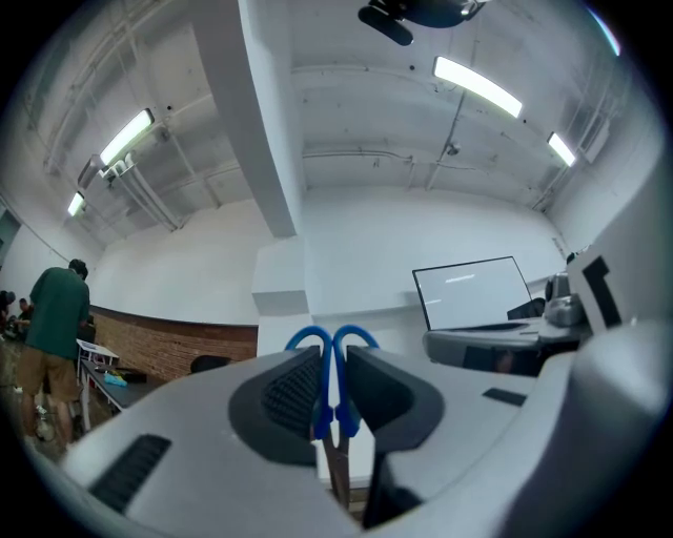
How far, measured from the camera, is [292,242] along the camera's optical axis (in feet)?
4.232

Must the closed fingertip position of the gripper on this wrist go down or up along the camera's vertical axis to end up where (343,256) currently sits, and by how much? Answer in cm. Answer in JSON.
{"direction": "up", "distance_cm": 15.7}

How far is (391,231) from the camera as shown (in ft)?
5.203

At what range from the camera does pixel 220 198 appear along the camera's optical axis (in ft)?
6.075

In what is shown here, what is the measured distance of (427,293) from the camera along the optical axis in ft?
3.542

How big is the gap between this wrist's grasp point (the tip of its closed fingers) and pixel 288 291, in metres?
1.027

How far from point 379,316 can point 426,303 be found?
16.33 inches

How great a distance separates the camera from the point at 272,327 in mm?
1093

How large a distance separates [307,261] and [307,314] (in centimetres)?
43.5

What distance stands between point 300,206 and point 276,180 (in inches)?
27.20

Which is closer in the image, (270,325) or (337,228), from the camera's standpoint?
(270,325)

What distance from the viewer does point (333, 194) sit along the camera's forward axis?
1.899 metres

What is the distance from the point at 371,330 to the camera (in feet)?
4.082

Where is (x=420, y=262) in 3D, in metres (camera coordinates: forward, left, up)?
(1.398, -0.789, 0.058)

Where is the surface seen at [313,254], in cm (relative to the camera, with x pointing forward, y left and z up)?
(144.0, 20.8, 12.4)

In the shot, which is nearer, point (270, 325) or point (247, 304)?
point (270, 325)

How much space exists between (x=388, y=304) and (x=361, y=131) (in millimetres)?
1956

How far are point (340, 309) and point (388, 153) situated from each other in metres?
1.875

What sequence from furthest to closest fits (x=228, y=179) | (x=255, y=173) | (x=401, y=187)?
1. (x=401, y=187)
2. (x=228, y=179)
3. (x=255, y=173)

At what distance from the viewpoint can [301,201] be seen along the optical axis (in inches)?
63.99

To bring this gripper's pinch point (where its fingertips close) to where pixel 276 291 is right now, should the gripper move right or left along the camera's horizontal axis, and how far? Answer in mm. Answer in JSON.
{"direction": "left", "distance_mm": 434}

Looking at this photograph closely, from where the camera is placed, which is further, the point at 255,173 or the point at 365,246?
the point at 365,246

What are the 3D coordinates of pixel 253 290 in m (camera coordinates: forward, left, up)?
(1.071, 0.600, -0.162)

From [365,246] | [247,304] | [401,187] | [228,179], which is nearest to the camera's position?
[247,304]

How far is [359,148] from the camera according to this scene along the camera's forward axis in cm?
164.5

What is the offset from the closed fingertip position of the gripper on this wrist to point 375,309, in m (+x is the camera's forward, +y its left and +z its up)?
(1.072, -0.295, -0.265)

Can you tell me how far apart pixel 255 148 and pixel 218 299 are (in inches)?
50.34
